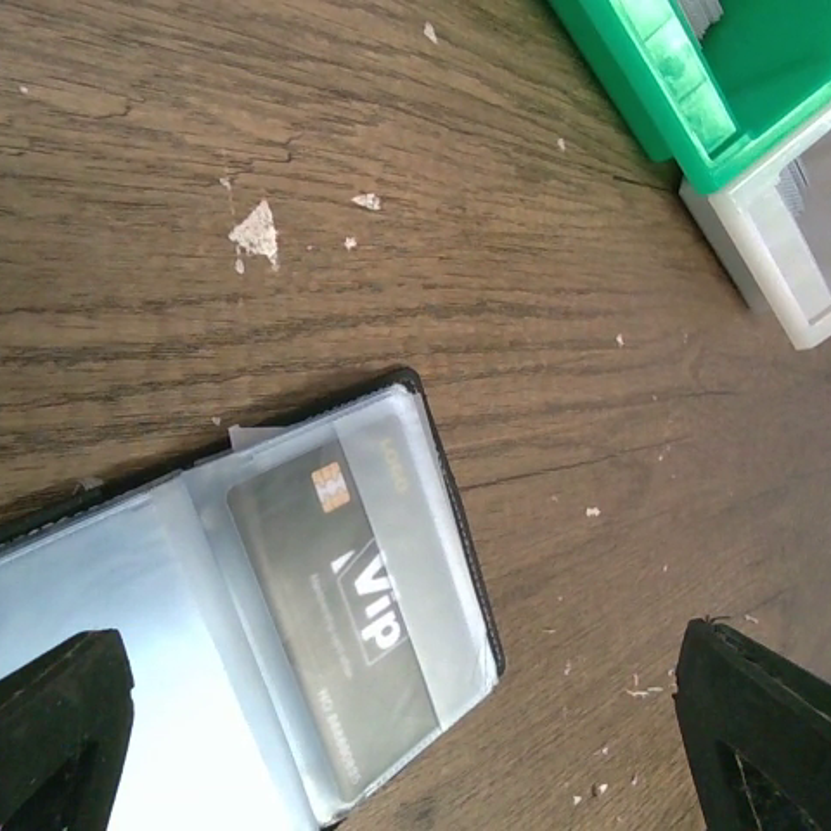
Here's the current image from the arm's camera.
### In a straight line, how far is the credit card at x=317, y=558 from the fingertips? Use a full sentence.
The straight-line distance between the gripper tips and the credit card at x=317, y=558 is 3.0 in.

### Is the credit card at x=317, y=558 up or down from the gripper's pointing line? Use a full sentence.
In the end effector's frame, the vertical direction toward the credit card at x=317, y=558 is down.

